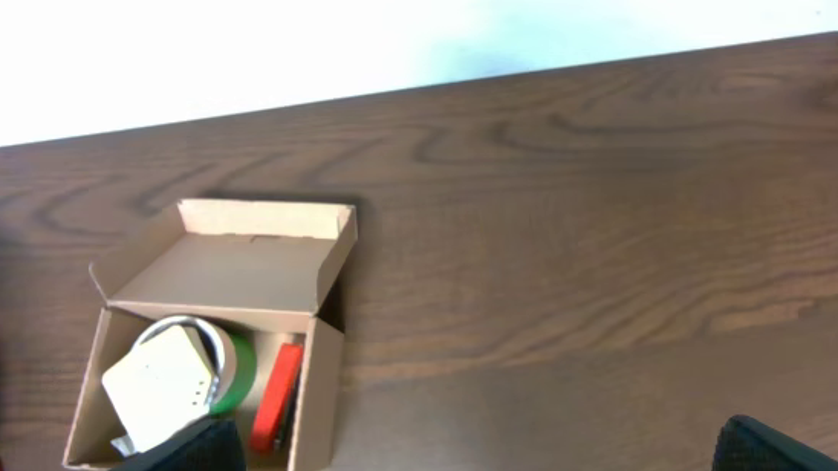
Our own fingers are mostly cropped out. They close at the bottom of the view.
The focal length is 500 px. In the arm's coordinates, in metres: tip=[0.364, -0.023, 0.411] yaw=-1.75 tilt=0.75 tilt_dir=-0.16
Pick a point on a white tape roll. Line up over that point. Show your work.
White tape roll: at (220, 341)
Where the gripper would land: (486, 441)
Error right in the image ≈ -0.240 m
Error up in the image ≈ 0.085 m
Image right, in the arm's axes = (cos(yaw), sin(yaw)) = (cos(-1.75), sin(-1.75)) = (-0.178, -0.984)
Image up, in the arm's axes = (-sin(yaw), cos(yaw)) = (0.984, -0.178)
Move = error right × image right + error up × image up = -0.240 × (-0.178, -0.984) + 0.085 × (0.984, -0.178) = (0.126, 0.221) m
New position = tip + move = (0.364, -0.023) + (0.126, 0.221) = (0.490, 0.198) m
Distance to move = √(0.126² + 0.221²) = 0.254 m
Lined up before the move (within 0.02 m)? 0.254 ≥ 0.02, so no
